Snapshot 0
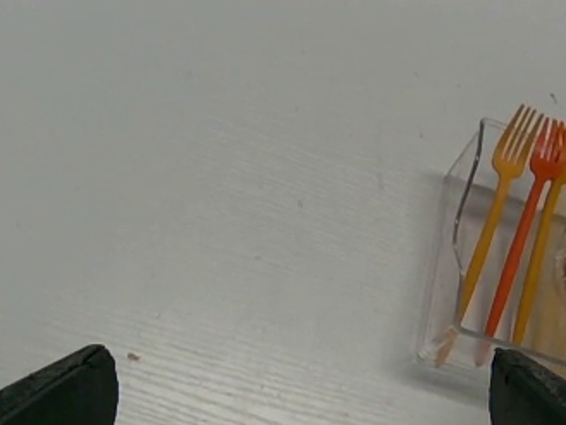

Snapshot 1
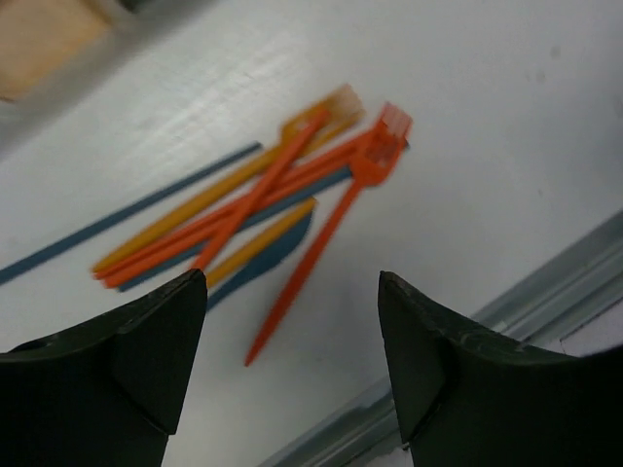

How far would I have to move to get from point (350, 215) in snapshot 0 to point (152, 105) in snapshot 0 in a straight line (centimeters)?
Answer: 15.6 cm.
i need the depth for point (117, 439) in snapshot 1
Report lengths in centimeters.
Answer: 8.1 cm.
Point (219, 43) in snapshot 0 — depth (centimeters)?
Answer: 52.0 cm.
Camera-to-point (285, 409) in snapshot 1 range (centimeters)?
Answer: 24.2 cm.
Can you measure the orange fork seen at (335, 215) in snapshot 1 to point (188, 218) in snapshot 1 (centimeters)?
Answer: 8.3 cm.
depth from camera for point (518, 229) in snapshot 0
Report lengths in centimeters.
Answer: 44.5 cm.
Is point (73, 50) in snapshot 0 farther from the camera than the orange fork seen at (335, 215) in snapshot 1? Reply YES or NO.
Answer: YES.
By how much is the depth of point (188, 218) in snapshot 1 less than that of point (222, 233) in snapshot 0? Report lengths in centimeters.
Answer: 22.8 cm.
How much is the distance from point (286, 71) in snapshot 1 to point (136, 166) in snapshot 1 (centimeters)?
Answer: 9.8 cm.
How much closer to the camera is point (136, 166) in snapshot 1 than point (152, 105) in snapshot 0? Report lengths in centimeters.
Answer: 27.0 cm.
